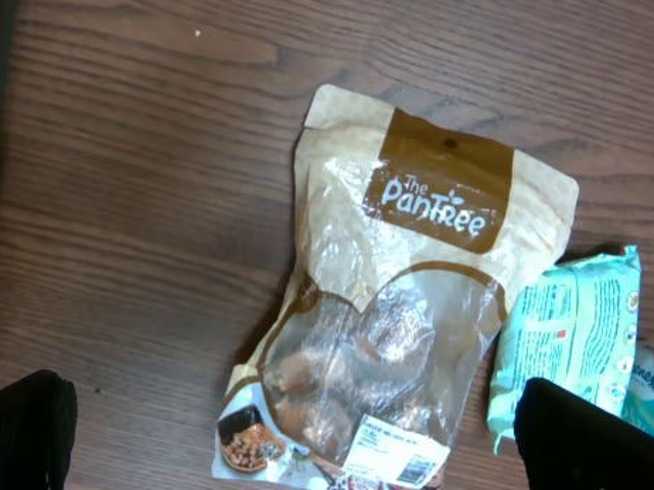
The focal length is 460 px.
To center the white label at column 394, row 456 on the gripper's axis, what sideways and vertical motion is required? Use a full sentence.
Pointing the fingers straight at the white label at column 394, row 456 calls for a shift of 0.057 m to the right and 0.145 m down.

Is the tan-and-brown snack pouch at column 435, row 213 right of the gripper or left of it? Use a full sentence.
Relative to the gripper, the tan-and-brown snack pouch at column 435, row 213 is on the right.

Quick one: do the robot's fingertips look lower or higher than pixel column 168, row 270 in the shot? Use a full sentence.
The robot's fingertips are lower in the shot.

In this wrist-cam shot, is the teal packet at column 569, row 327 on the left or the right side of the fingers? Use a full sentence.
In the photo, the teal packet at column 569, row 327 is found to the right of the gripper.

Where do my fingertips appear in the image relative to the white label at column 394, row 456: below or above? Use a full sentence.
The fingertips appear above the white label at column 394, row 456 in the image.

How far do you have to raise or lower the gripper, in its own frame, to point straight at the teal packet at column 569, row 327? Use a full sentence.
The up/down offset of the teal packet at column 569, row 327 from the tool axis, in gripper coordinates, is 0.085 m down.

